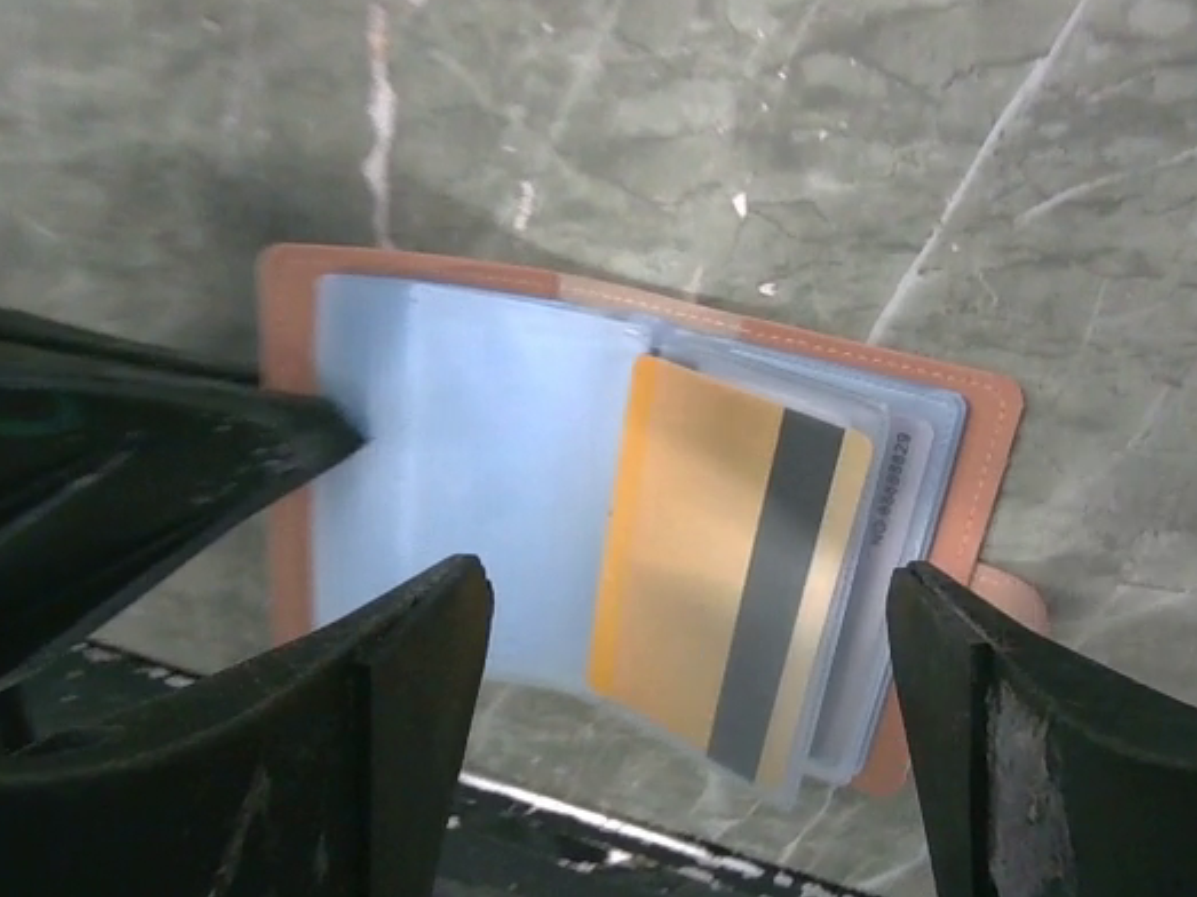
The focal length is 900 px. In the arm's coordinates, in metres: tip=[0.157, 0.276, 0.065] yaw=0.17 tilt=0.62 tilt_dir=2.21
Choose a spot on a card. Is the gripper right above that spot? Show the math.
Card: pixel (706, 557)
Spot straight below the gripper: (762, 496)
Error right in the image ~ -0.013 m
Error up in the image ~ -0.016 m
Image right, in the arm's axes = (cos(yaw), sin(yaw)) = (cos(0.17), sin(0.17)) = (0.986, 0.169)
Image up, in the arm's axes = (-sin(yaw), cos(yaw)) = (-0.169, 0.986)
Move = error right * image right + error up * image up = -0.013 * (0.986, 0.169) + (-0.016) * (-0.169, 0.986) = (-0.010, -0.018) m
New position = tip + move = (0.157, 0.276) + (-0.010, -0.018) = (0.147, 0.258) m
Length of the move = sqrt((-0.010)**2 + (-0.018)**2) = 0.021 m
Lined up (within 0.02 m)? 0.021 >= 0.02, so no
